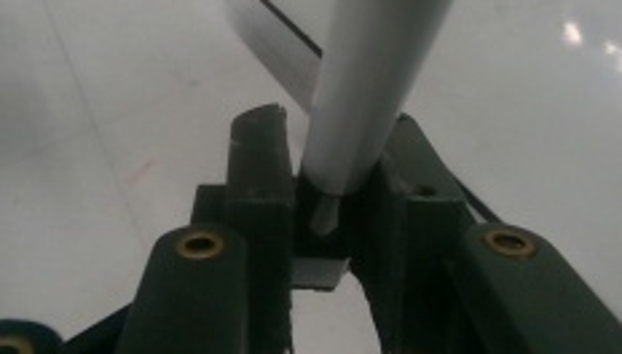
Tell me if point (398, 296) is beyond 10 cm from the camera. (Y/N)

N.

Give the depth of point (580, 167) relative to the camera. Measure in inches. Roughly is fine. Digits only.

6

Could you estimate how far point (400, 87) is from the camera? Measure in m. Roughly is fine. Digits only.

0.07

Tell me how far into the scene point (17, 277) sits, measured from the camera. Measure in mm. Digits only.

208

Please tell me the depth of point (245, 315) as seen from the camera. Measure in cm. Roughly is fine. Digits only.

6

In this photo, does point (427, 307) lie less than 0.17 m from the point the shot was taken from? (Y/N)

Y.

